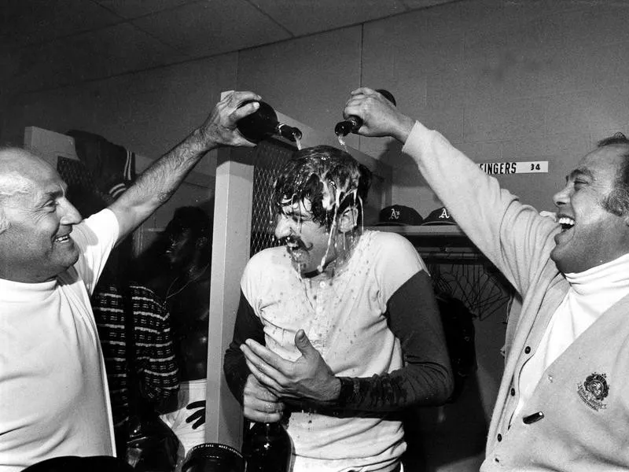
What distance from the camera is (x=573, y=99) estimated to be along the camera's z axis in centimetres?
237

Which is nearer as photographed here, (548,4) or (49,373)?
(49,373)

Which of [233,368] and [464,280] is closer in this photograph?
[233,368]

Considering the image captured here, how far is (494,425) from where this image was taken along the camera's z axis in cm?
114

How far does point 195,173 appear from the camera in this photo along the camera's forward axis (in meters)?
2.68

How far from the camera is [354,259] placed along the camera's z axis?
1.28 m

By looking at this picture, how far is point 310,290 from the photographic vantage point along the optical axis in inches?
51.4

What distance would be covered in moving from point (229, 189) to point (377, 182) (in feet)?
4.77

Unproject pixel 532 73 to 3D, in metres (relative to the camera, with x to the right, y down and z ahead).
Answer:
(1.02, -0.76, 2.46)

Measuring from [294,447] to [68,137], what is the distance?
133 centimetres

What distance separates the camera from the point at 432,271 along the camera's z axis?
2.64 m

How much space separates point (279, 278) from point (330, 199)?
0.77ft

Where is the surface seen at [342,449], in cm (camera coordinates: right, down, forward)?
(6, 49, 121)

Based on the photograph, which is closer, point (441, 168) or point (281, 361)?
point (281, 361)

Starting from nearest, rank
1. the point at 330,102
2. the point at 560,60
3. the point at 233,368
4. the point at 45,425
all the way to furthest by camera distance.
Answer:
the point at 45,425, the point at 233,368, the point at 560,60, the point at 330,102

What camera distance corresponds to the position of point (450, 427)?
2580mm

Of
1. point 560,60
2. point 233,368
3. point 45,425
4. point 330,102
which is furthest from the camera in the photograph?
point 330,102

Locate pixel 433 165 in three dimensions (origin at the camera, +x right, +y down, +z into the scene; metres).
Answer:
(0.29, -0.17, 1.28)

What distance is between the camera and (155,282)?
7.78 feet

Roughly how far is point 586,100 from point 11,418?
2431mm

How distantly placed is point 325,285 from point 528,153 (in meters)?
1.58

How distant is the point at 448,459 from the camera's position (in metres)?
2.58

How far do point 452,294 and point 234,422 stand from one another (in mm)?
1554
